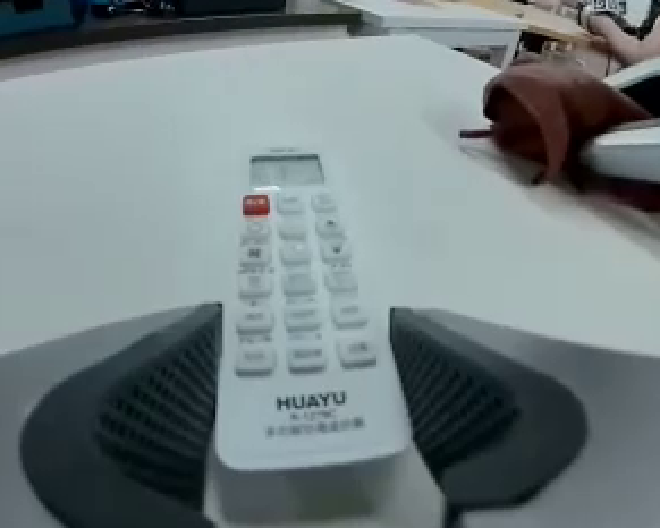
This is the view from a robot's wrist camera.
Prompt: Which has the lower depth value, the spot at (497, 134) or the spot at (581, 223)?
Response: spot at (581, 223)

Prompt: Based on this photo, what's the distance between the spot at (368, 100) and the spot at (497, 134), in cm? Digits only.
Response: 10.7

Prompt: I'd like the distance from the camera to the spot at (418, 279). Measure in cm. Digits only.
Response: 14.6

